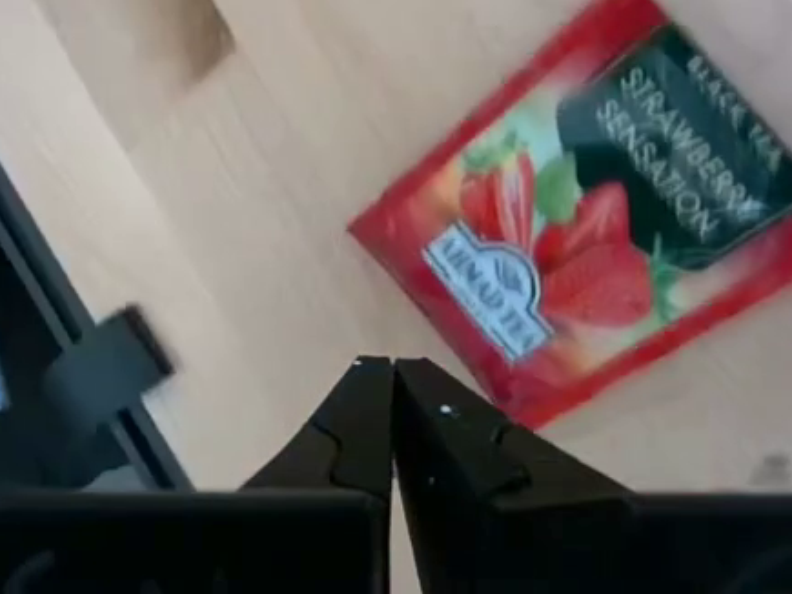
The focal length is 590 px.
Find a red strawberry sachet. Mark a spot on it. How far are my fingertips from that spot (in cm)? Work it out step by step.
Where the fingertips would meet: at (388, 371), depth: about 10.9 cm
Red strawberry sachet: at (610, 212), depth: about 12.3 cm
Forward = object depth - fingertip depth = 12.3 - 10.9 = 1.4 cm
Right of the fingertips: about 4.8 cm
Down from the fingertips: about -3.1 cm
Distance = sqrt(forward^2 + right^2 + down^2) = sqrt(1.4^2 + 4.8^2 + (-3.1)^2) = 5.9 cm
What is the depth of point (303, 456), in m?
0.07
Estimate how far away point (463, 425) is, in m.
0.07
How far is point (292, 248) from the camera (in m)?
0.16
